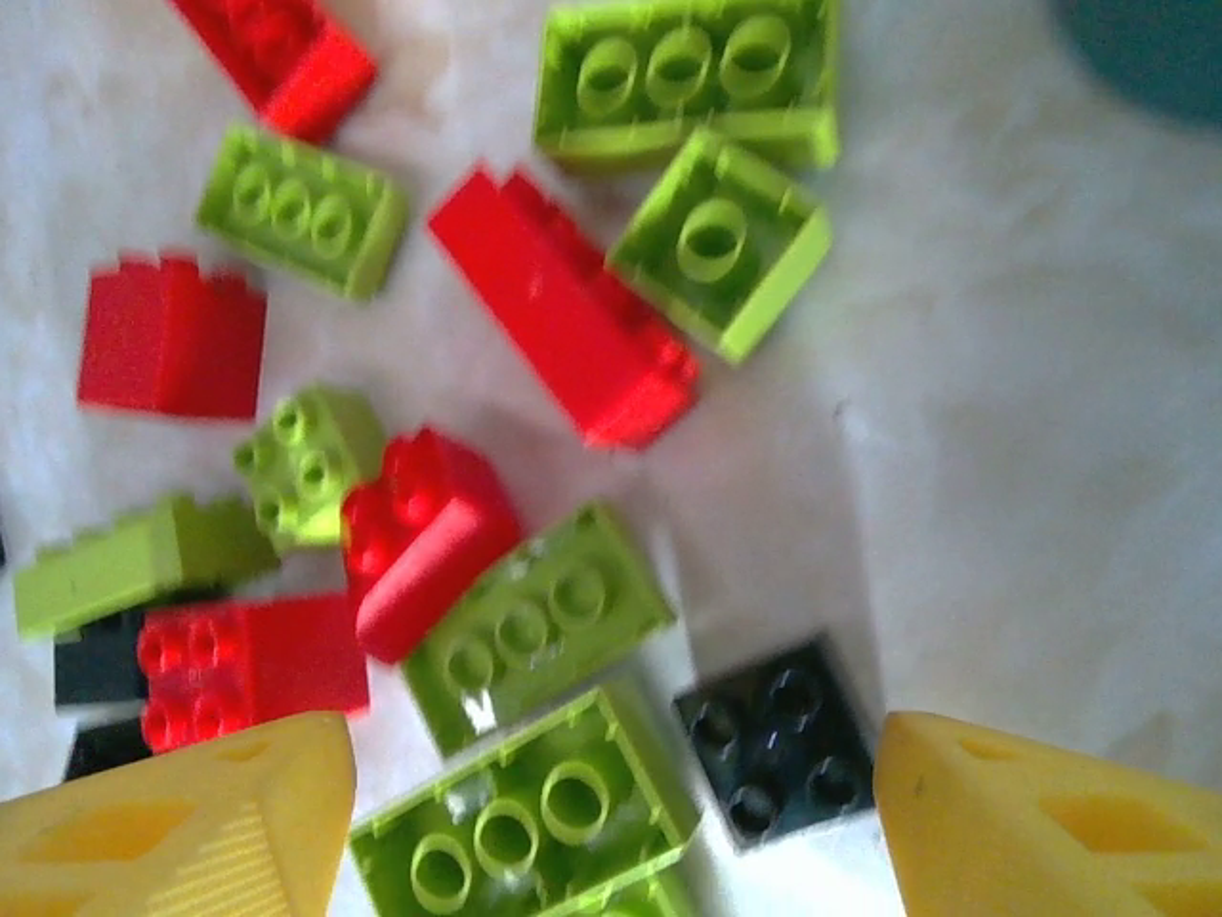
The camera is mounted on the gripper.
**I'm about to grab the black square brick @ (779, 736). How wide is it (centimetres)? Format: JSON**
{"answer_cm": 3.0}

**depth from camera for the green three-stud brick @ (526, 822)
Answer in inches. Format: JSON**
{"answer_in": 5.5}

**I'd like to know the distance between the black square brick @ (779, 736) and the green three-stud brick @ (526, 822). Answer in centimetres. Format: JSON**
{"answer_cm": 5.0}

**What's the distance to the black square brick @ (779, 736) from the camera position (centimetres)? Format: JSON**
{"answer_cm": 13.9}

